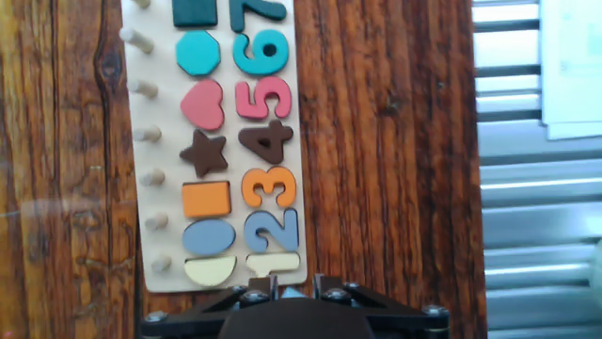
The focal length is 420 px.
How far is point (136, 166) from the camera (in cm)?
36.6
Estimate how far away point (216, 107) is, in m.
0.357
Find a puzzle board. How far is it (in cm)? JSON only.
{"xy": [210, 215], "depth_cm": 36.5}
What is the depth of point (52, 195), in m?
0.377
